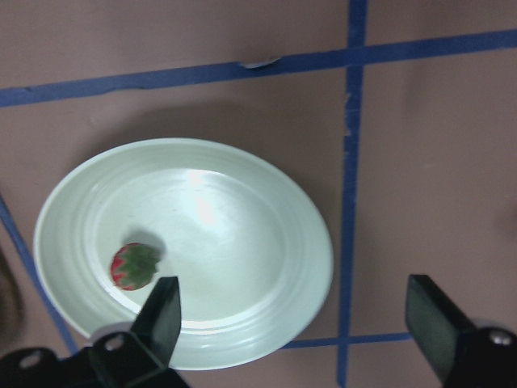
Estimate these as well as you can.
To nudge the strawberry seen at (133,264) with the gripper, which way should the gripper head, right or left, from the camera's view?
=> Left.
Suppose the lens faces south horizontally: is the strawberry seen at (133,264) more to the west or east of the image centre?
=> East.
